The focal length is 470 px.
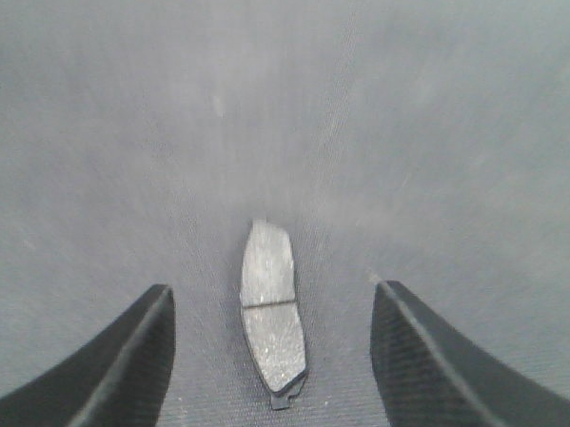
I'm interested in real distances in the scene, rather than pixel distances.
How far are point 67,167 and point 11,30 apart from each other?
0.150m

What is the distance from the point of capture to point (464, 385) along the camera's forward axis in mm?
77

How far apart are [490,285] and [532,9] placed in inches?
10.27

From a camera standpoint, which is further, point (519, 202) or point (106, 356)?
point (519, 202)

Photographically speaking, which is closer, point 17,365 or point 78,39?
point 17,365

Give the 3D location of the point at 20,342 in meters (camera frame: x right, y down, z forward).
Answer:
(-0.159, 0.078, 0.287)

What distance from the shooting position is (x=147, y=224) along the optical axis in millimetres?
320

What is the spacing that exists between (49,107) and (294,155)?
0.192 metres

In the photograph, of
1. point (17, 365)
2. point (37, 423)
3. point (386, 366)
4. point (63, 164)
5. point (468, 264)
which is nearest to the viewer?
point (37, 423)

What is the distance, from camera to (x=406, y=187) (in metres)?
0.337

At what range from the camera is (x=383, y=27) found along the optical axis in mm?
402

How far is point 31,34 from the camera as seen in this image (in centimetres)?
38.9

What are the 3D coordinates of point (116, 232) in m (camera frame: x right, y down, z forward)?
(-0.113, 0.013, 0.318)

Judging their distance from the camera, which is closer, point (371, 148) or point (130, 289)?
point (130, 289)

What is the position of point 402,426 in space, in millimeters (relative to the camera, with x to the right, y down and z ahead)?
(25, 45, 104)

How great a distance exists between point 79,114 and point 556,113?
36.5 cm

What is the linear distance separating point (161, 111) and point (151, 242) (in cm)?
10.8

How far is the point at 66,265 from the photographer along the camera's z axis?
30.7 cm

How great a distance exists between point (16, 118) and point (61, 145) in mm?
45

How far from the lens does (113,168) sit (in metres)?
0.338

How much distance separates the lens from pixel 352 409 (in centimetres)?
27.7

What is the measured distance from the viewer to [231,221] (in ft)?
1.060

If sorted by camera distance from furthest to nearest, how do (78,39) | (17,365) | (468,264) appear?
(78,39), (468,264), (17,365)
